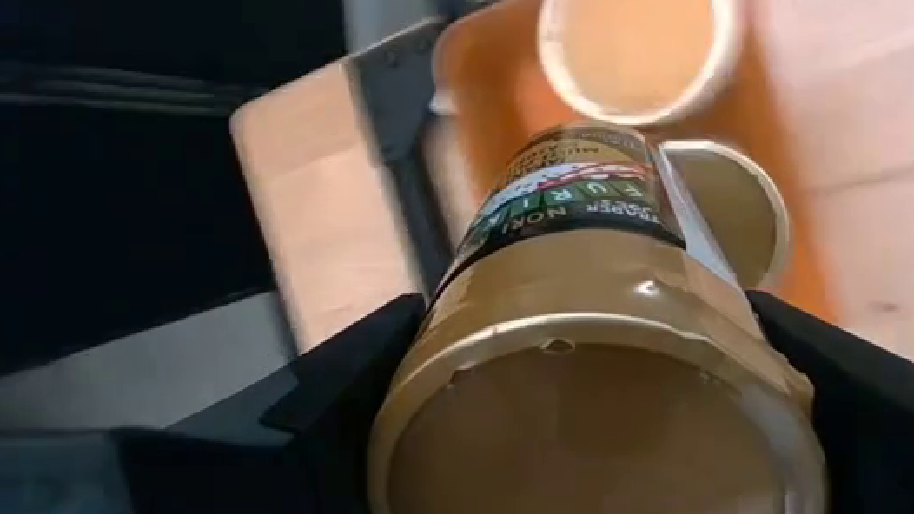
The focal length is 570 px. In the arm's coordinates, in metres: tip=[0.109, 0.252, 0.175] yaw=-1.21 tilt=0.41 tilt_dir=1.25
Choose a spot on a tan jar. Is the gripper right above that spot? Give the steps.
Tan jar: at (591, 344)
Going straight down, the gripper lands at: (575, 327)
Gap right in the image: about 0.012 m
Gap up in the image: about 0.009 m (measured in the arm's xy plane; from this camera angle, the point appears below the landing spot)
Image right, in the arm's axes = (cos(yaw), sin(yaw)) = (cos(-1.21), sin(-1.21)) = (0.353, -0.936)
Image up, in the arm's axes = (-sin(yaw), cos(yaw)) = (0.936, 0.353)
Move = gap right * image right + gap up * image up = 0.012 * (0.353, -0.936) + 0.009 * (0.936, 0.353) = (0.013, -0.008) m
Goal = tip + move = (0.109, 0.252) + (0.013, -0.008) = (0.122, 0.244) m
Length of the move = sqrt(0.013^2 + (-0.008)^2) = 0.015 m
Lined up (within 0.02 m)? 0.015 < 0.02, so yes
